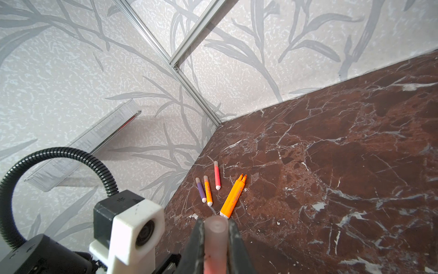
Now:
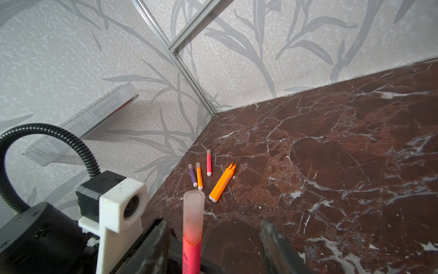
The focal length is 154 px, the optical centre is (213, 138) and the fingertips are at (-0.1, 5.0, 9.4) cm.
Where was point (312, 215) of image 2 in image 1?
[343, 230]
